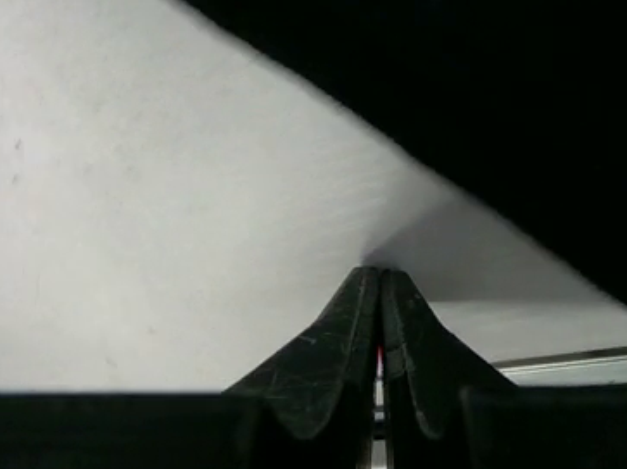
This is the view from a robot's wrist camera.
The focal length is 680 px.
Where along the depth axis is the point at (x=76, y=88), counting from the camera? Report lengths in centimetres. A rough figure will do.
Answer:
14 centimetres
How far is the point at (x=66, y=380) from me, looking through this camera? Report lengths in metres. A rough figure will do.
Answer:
0.22 metres
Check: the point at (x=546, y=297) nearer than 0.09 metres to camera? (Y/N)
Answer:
N
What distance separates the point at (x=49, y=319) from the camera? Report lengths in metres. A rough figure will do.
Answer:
0.20 metres
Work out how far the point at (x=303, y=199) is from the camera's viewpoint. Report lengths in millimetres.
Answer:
142 millimetres
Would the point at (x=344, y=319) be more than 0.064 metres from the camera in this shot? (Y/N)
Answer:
Y
